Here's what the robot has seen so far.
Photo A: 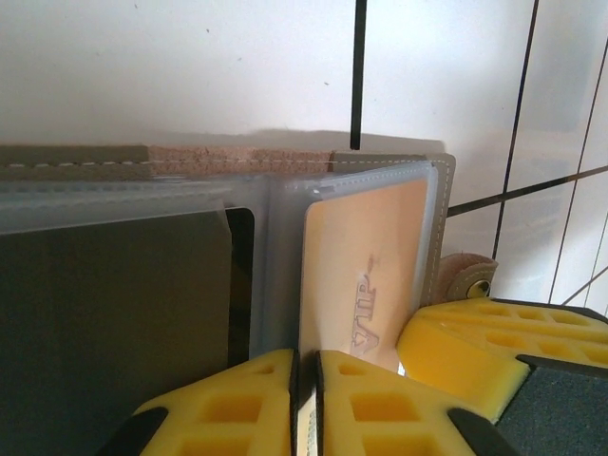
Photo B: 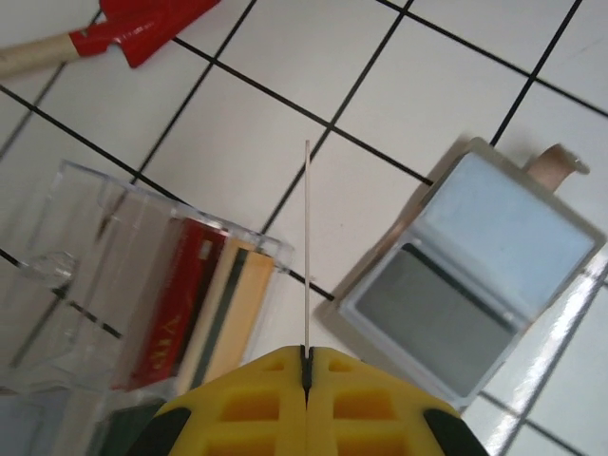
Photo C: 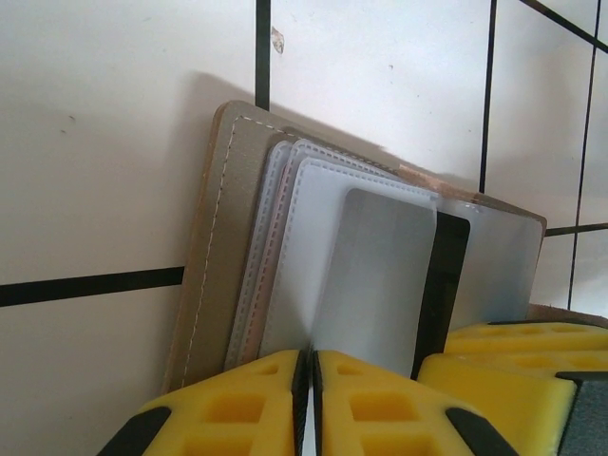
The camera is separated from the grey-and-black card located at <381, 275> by 4.1 in.
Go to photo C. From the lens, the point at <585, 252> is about 8.6 in away.
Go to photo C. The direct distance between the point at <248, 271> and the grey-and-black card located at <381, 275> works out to 1.6 in.
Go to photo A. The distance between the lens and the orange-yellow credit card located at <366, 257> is 4.1 in.
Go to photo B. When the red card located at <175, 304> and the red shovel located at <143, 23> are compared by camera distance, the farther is the red shovel.
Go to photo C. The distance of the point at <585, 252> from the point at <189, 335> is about 9.3 in.
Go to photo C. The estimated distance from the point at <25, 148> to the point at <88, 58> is 0.8 in.
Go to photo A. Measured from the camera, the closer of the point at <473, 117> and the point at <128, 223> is the point at <128, 223>.
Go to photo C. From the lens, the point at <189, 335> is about 3.2 in away.
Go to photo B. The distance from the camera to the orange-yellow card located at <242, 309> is 8.9 in.
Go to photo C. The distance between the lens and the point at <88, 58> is 2.7 in.
